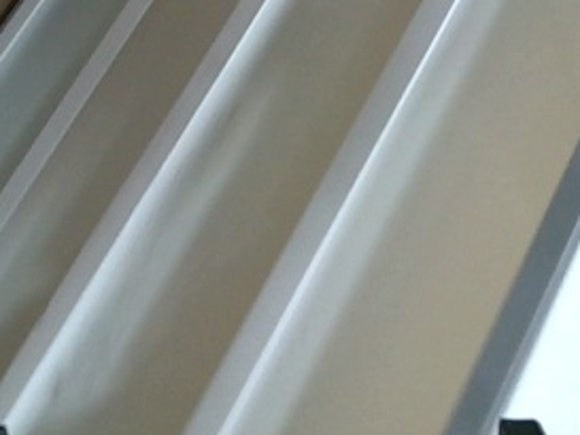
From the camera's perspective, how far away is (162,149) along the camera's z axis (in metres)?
0.286

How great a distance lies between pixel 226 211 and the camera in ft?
0.934

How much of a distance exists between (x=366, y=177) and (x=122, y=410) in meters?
0.109

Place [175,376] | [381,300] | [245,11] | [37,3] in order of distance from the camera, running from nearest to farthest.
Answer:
[381,300]
[175,376]
[245,11]
[37,3]

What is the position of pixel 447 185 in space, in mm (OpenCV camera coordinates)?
(49, -10, 256)

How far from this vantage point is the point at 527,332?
219 mm

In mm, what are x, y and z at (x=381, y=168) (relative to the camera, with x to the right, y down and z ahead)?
(29, -16, 260)

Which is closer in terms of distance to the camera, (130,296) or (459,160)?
(459,160)

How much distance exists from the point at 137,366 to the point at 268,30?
0.412ft

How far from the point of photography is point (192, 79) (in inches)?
11.47

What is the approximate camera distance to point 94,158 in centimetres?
32.1

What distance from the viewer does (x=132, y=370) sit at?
27.7 centimetres

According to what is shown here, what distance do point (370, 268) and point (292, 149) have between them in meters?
0.055

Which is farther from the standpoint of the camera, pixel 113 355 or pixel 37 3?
pixel 37 3

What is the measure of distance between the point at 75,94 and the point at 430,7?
0.481ft

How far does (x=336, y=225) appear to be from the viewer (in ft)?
0.834

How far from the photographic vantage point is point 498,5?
272 millimetres

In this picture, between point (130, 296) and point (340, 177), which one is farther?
point (130, 296)

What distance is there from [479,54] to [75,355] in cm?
16.7

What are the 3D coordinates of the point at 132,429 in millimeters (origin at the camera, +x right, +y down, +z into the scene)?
(-49, 66, 269)

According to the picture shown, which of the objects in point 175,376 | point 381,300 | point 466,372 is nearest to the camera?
point 466,372

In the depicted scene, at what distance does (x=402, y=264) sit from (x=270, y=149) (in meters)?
0.066

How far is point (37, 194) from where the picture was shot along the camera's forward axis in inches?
12.92
